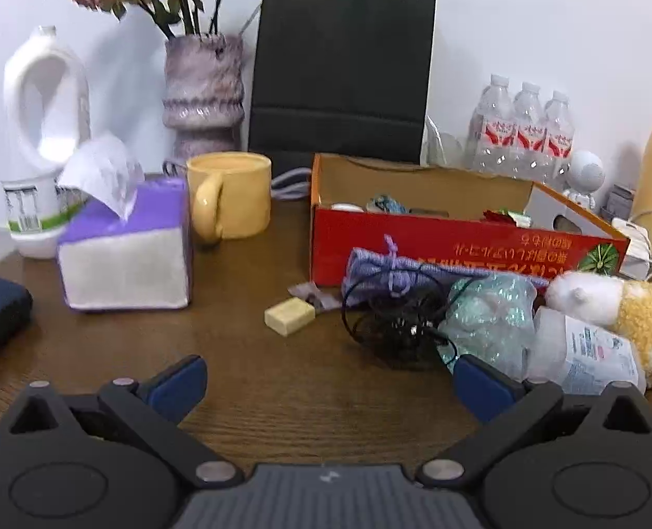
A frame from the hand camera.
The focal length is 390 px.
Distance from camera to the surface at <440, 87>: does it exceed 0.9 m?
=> No
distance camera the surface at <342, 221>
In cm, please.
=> Its depth is about 29.4 cm.
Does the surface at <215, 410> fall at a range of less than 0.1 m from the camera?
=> No
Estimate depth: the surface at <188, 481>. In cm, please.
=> Close to 5.6 cm.
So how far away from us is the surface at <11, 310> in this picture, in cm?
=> Maybe 21.1 cm.
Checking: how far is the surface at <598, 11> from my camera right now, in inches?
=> Approximately 18.7 in.
